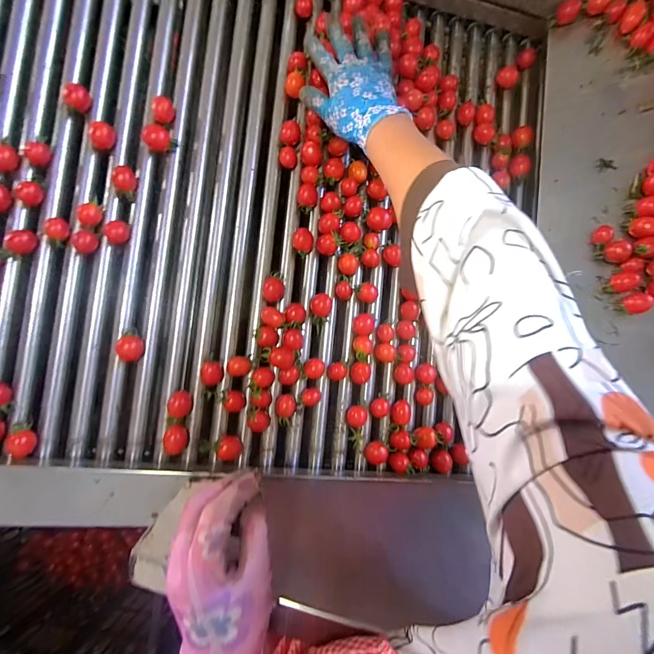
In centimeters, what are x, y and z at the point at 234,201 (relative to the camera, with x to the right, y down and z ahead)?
(-12.2, -16.6, 44.3)

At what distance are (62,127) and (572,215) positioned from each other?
65.7 centimetres

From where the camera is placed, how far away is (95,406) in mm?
393

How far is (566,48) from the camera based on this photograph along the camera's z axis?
48.2 cm

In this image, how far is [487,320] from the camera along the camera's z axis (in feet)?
0.71

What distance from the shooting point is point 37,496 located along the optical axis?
352 millimetres

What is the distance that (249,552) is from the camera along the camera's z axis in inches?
9.74

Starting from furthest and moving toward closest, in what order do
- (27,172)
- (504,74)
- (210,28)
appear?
(504,74)
(210,28)
(27,172)

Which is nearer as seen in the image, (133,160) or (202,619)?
(202,619)

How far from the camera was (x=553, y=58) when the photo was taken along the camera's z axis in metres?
0.48

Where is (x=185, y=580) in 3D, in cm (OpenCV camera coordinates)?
(-9.4, 16.9, 22.4)

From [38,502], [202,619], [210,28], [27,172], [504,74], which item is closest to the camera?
[202,619]

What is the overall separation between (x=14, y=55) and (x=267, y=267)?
1.237 ft

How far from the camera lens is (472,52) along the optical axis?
0.52 metres

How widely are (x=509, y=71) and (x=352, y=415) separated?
55.9 cm

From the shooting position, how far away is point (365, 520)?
356 millimetres

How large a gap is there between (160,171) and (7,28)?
22.5 cm

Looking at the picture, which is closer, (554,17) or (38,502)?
(38,502)

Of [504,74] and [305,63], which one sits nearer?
[305,63]

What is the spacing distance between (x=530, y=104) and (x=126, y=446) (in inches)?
29.95

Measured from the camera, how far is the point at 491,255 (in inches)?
9.19

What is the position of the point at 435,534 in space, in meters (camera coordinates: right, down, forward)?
(0.112, 0.214, 0.347)

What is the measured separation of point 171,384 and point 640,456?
0.42 metres
